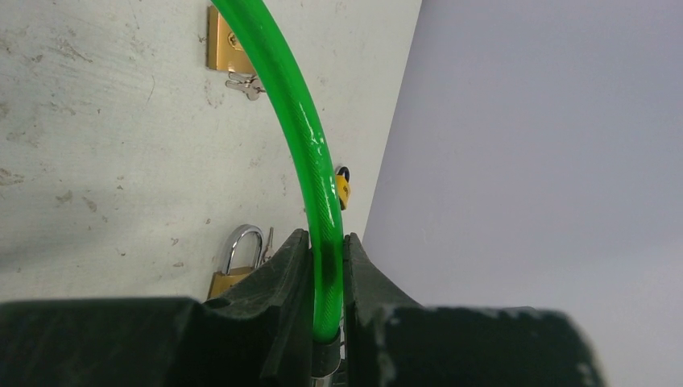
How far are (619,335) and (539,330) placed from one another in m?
0.819

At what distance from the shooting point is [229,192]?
0.335 m

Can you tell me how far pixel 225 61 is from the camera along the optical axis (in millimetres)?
271

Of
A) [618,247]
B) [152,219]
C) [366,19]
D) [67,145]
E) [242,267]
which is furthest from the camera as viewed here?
[618,247]

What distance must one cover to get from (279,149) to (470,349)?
0.375 meters

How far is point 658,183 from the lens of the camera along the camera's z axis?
0.617m

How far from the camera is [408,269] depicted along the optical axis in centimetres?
78.0

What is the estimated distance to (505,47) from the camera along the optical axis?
0.717m

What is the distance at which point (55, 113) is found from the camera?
0.616 ft

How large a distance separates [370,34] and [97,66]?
42.1 cm

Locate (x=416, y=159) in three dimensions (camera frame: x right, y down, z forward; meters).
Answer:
(0.170, -0.086, 0.778)

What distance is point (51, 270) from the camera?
20.7 centimetres

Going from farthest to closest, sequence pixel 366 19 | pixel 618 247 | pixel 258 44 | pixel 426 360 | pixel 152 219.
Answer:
1. pixel 618 247
2. pixel 366 19
3. pixel 152 219
4. pixel 258 44
5. pixel 426 360

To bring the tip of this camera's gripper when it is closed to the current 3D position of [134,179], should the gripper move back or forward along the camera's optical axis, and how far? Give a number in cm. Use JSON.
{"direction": "forward", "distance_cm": 9.1}

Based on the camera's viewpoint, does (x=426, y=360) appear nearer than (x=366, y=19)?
Yes

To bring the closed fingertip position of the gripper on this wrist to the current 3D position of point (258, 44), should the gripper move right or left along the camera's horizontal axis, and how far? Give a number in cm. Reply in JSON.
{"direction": "left", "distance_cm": 1.9}

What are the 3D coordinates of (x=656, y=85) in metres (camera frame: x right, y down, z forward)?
(0.570, -0.203, 0.621)

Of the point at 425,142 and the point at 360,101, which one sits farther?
the point at 425,142

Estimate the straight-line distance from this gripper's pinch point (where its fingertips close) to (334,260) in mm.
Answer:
22

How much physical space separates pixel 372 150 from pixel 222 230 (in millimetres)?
401

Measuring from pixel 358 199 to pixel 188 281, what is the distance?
41.1cm

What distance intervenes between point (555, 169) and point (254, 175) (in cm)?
60.2

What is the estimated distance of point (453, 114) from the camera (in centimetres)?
75.2

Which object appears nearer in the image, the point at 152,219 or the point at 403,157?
the point at 152,219

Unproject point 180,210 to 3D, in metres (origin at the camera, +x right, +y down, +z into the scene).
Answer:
(-0.131, 0.011, 0.284)

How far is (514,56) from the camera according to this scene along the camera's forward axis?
71.0 centimetres

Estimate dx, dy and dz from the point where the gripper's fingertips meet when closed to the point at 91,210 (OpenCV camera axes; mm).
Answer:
(-152, -9, 69)
